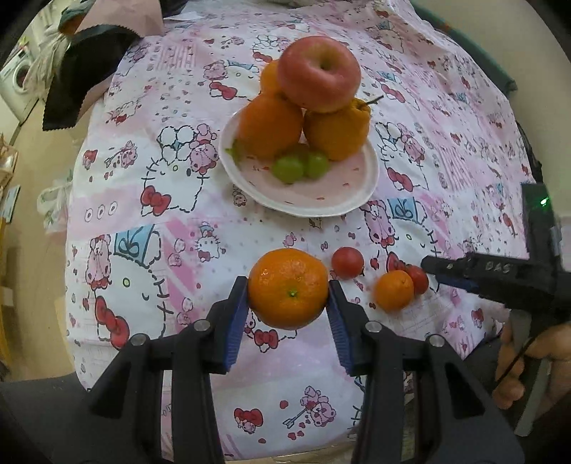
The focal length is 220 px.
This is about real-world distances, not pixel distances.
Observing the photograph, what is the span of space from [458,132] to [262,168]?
1.499 feet

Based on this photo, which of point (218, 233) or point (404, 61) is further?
point (404, 61)

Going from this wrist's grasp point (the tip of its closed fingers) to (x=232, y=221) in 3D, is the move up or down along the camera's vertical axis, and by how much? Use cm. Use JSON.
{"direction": "up", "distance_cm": 4.2}

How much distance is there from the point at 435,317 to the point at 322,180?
226mm

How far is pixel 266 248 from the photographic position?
21.5 centimetres

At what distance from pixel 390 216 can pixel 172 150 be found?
0.944 feet

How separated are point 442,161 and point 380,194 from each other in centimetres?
17.3

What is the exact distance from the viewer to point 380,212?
0.848 feet

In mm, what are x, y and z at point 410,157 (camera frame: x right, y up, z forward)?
(201, 116, 304)

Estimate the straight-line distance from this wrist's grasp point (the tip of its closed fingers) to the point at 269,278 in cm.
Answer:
3.2

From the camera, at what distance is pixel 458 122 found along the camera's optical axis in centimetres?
37.0

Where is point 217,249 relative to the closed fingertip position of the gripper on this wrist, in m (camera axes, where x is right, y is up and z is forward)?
(-0.067, 0.015, 0.073)

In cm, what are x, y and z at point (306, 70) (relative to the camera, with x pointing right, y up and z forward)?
(1.6, 13.3, 14.9)

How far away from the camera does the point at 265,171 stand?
0.824 ft

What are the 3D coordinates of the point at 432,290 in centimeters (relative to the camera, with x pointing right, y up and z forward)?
(18.4, -7.8, 22.7)

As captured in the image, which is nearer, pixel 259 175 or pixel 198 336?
pixel 198 336

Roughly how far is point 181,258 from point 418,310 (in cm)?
26.5

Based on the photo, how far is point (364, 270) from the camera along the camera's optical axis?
229 mm

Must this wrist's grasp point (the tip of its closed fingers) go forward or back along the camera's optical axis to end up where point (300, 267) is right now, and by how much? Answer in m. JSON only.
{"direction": "back", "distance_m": 0.024}

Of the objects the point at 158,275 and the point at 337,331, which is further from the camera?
the point at 158,275

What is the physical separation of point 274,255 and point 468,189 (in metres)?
0.385

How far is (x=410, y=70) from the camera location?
425 millimetres

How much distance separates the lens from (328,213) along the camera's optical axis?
0.215 meters

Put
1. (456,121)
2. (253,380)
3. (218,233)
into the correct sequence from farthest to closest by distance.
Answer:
(456,121), (218,233), (253,380)

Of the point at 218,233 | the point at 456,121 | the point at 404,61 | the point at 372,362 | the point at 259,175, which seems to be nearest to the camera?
the point at 372,362

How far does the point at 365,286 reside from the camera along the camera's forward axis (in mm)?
221

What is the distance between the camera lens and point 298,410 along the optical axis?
0.513 ft
